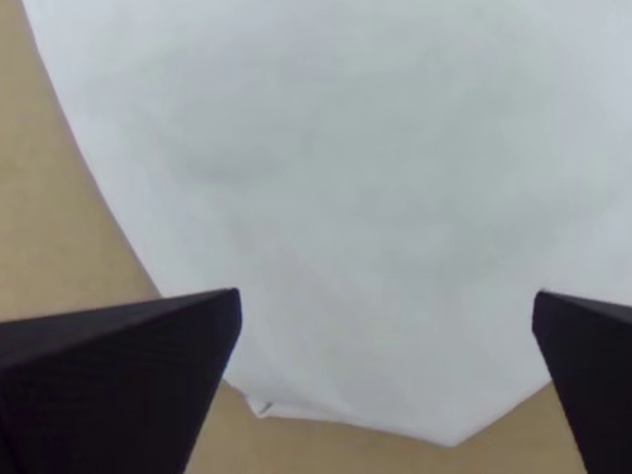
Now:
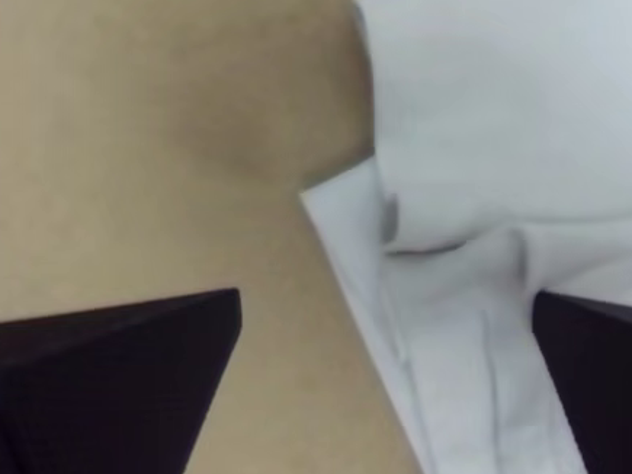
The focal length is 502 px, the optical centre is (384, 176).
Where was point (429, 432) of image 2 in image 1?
[38, 4]
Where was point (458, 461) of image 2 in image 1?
[59, 28]
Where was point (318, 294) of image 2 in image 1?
out of view
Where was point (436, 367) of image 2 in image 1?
out of view
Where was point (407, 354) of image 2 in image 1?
out of view
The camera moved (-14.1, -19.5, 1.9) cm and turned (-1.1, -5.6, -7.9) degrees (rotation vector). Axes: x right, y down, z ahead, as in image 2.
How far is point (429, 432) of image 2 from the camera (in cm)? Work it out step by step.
Same point in image 1: (38, 4)
Lens distortion: too large to triangulate
Estimated depth: about 16.9 cm
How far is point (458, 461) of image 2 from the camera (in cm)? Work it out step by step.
Same point in image 1: (59, 28)
Lens distortion: too large to triangulate
Estimated depth: about 17.0 cm
